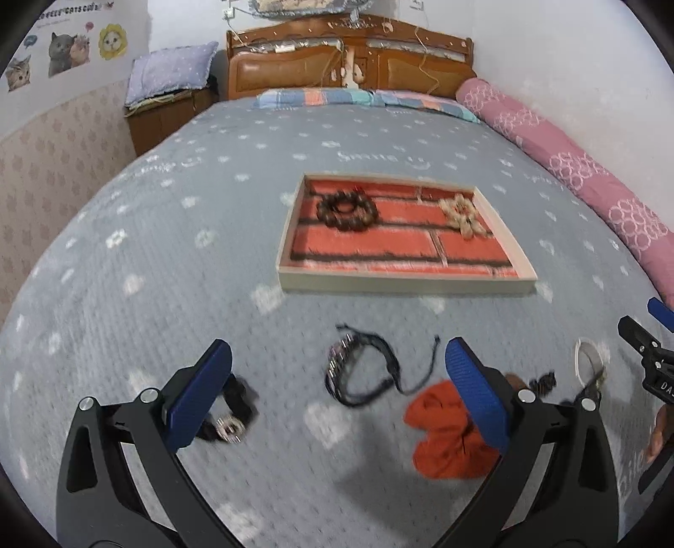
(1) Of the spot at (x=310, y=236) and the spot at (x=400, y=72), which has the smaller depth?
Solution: The spot at (x=310, y=236) is closest.
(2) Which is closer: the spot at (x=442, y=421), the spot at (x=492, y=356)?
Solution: Going with the spot at (x=442, y=421).
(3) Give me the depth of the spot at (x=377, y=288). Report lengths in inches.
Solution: Its depth is about 11.1 inches.
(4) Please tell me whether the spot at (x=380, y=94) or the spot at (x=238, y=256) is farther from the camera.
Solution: The spot at (x=380, y=94) is the farther one.
